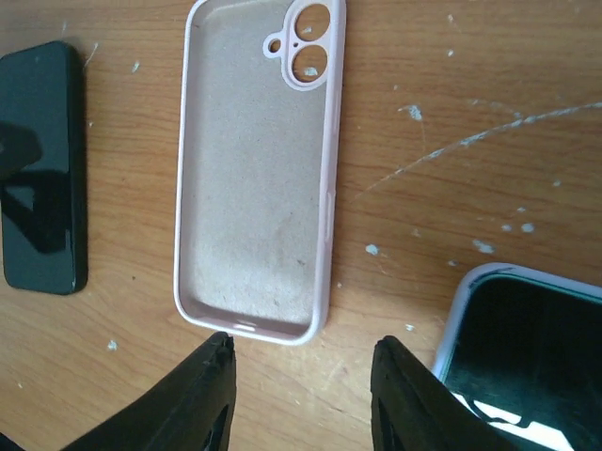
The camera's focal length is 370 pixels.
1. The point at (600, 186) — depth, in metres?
about 0.118 meters
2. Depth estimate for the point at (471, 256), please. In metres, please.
about 0.134 meters
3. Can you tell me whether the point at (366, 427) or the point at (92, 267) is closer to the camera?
the point at (366, 427)
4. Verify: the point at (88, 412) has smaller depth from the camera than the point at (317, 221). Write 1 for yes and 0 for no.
0
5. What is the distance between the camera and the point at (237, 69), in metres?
about 0.172 meters
